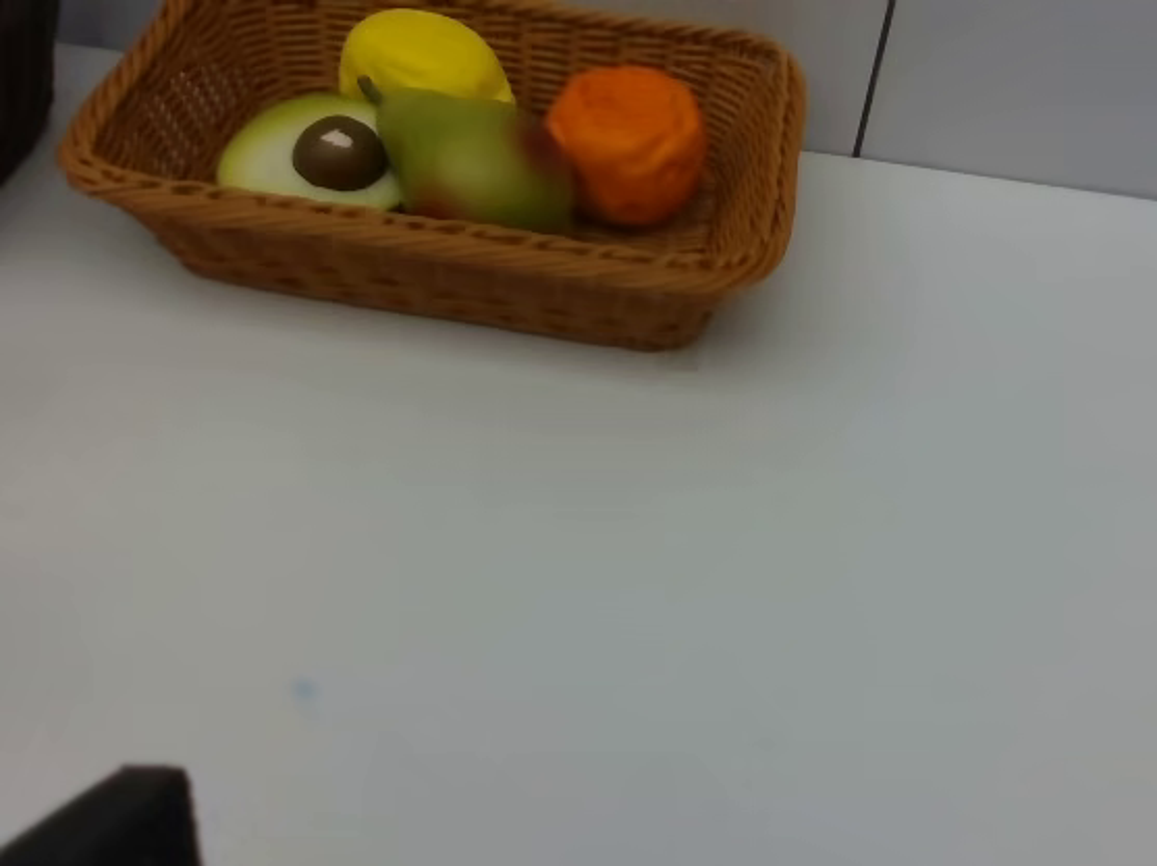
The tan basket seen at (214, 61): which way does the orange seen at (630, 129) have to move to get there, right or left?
left
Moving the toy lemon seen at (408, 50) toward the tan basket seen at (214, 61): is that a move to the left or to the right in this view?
left
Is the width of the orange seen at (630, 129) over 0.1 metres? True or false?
false
